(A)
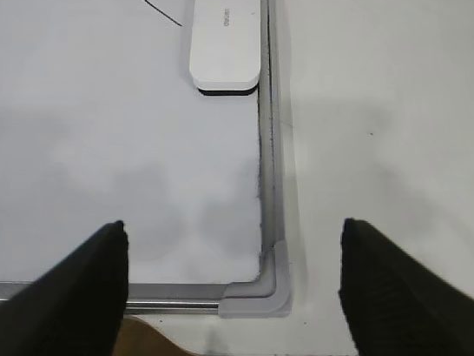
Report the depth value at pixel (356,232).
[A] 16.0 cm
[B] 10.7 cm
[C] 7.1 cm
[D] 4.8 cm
[B]
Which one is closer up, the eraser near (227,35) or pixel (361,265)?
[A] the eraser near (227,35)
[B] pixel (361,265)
[B]
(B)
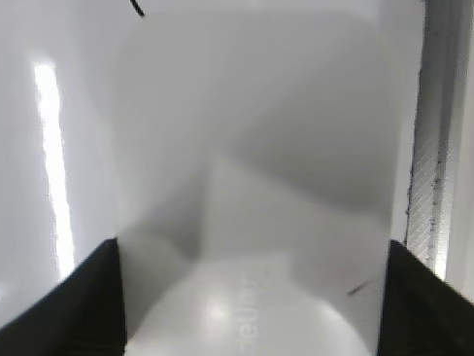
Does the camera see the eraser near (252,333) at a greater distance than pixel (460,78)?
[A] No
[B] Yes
[A]
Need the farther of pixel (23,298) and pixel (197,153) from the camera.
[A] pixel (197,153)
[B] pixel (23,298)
[B]
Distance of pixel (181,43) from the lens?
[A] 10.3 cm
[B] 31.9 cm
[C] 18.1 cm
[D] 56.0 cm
[A]
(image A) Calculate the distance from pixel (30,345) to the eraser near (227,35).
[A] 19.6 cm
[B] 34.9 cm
[B]
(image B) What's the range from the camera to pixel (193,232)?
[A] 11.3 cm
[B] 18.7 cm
[A]
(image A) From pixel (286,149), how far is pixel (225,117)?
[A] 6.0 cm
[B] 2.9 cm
[A]
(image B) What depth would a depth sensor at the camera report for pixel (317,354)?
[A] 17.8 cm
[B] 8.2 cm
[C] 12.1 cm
[C]
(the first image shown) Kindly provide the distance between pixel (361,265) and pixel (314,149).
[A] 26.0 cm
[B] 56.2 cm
[A]
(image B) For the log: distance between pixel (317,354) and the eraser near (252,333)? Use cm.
1.8 cm
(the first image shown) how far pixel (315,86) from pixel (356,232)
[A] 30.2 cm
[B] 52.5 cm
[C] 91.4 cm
[A]
